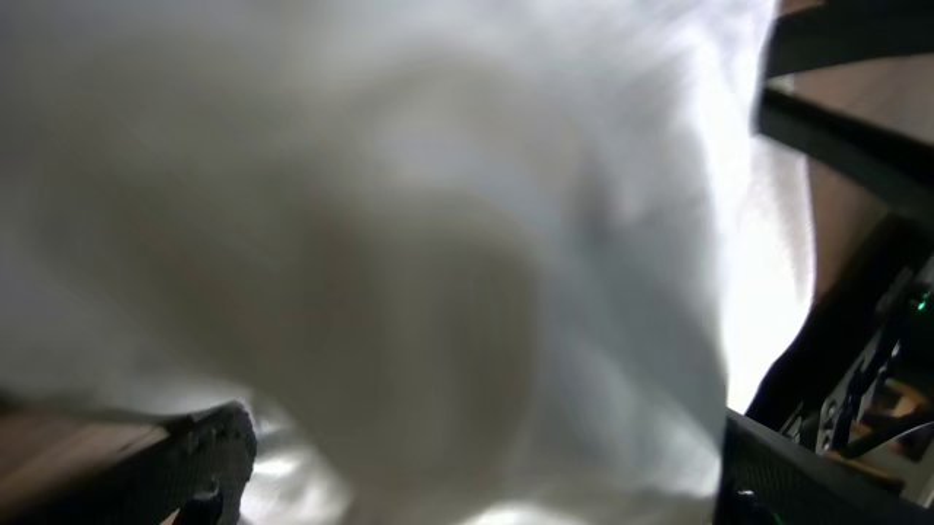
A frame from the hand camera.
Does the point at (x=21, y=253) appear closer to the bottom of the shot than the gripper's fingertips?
No.
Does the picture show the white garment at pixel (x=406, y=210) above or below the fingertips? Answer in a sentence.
In the picture, the white garment at pixel (x=406, y=210) is above the fingertips.
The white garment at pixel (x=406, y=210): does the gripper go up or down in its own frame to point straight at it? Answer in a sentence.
In the gripper's frame, the vertical direction toward the white garment at pixel (x=406, y=210) is up.
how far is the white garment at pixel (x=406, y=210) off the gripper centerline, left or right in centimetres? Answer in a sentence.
Measured sideways from the fingers, the position of the white garment is 1.5 centimetres to the left.
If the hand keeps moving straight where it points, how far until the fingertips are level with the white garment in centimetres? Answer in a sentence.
In the pointing direction, the distance still to close between the jaws and the white garment is 3.6 centimetres.
